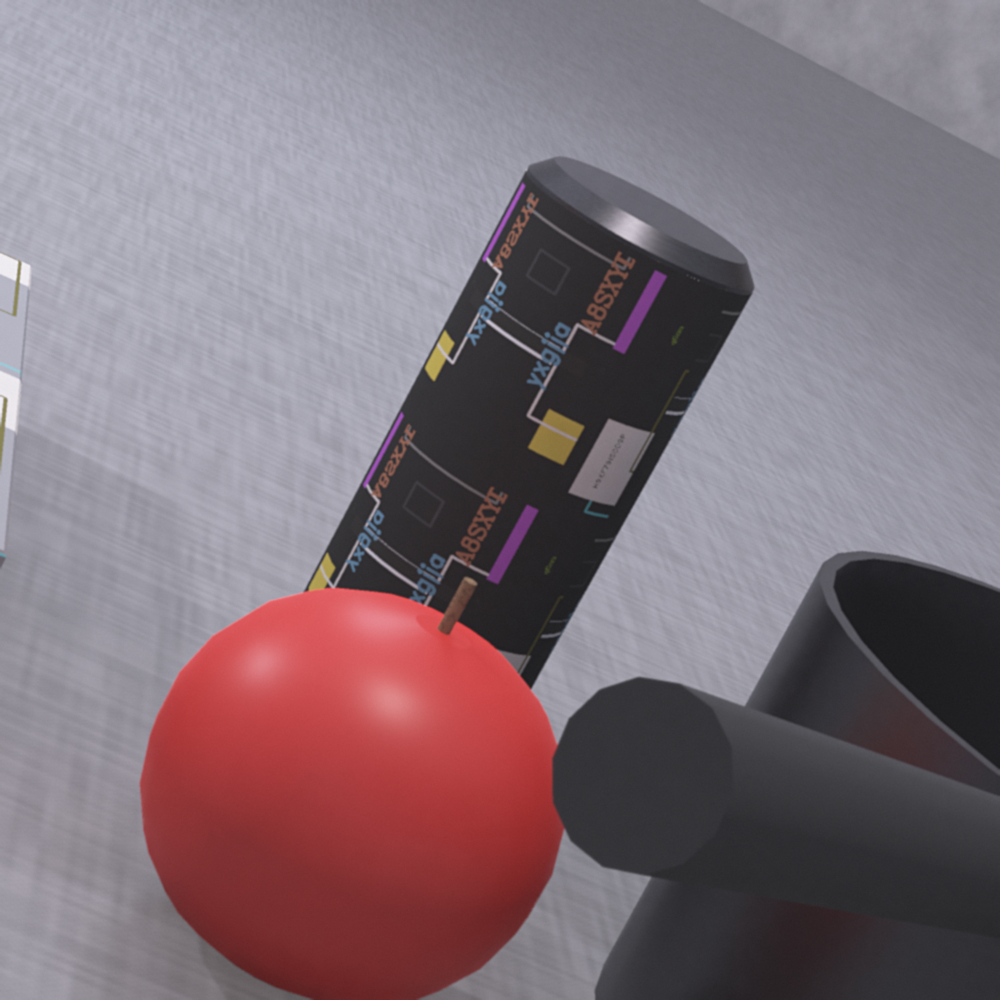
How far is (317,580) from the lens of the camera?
0.577 meters

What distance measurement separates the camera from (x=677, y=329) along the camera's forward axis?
21.46 inches

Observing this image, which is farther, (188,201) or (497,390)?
(188,201)

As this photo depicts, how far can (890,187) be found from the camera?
2441mm

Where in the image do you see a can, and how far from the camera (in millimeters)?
[542,408], 546 millimeters

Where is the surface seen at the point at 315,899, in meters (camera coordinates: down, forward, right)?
(0.065, 0.443, -0.030)

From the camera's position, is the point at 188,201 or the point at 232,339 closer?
the point at 232,339

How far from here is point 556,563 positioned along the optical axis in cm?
56.0

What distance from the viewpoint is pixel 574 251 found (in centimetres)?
54.0

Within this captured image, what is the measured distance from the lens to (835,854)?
332 mm

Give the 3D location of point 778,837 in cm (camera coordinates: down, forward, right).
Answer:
(3.9, 31.3, 3.2)

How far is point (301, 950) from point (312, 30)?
45.52 inches

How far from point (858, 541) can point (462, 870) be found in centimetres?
60.8

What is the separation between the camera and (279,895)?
44.4 centimetres

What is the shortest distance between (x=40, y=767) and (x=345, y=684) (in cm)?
8.8

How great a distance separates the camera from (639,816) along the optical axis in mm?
300

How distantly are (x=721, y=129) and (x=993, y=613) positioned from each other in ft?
5.301

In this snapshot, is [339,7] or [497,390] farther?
[339,7]
